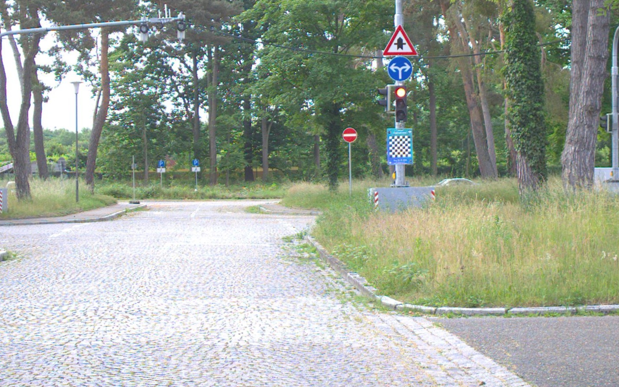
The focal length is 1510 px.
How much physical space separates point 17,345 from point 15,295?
594cm

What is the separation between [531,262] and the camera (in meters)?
20.4

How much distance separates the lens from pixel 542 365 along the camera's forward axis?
12.1 meters

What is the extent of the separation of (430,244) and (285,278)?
132 inches

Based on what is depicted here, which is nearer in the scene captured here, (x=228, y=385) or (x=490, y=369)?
(x=228, y=385)

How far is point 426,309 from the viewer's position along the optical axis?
1716cm

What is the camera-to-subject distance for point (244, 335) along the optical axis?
1390 cm

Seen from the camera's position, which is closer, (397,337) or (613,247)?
(397,337)

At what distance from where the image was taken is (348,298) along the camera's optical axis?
19196 mm

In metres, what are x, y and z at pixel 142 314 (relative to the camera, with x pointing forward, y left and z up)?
(15.98, 1.78, -1.28)

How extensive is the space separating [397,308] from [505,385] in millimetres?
6540

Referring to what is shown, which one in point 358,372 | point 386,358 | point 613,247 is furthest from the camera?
point 613,247

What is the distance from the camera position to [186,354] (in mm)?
12436

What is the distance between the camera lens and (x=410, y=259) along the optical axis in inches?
787

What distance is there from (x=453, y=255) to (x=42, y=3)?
38.3 m

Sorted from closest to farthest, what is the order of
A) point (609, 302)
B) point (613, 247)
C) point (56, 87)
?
point (609, 302) → point (613, 247) → point (56, 87)

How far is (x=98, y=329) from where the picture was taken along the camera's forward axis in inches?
572

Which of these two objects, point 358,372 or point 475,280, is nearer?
point 358,372

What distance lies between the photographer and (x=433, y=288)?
18.5m

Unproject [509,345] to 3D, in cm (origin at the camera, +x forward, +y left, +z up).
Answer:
(1354, -178, -135)

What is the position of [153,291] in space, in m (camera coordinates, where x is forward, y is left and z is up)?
(19.09, 1.98, -1.23)

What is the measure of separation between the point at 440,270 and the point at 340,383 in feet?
27.2

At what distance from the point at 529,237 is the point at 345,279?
3.19m
